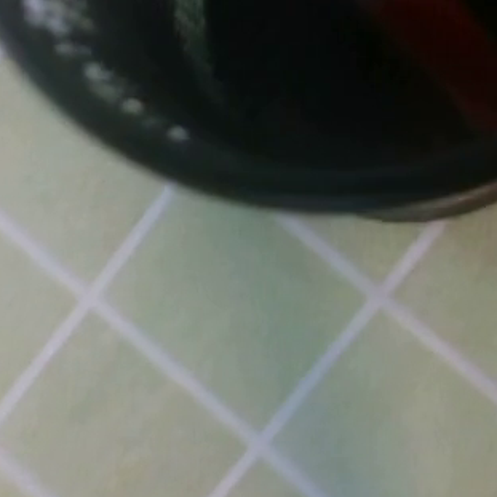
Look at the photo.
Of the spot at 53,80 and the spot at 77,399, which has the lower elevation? The spot at 77,399
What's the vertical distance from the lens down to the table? Approximately 19.6 centimetres
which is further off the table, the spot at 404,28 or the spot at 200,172 The spot at 200,172
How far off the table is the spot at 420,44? Approximately 3.9 centimetres
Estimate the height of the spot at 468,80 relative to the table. Approximately 2.9 centimetres
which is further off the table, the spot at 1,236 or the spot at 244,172 The spot at 244,172
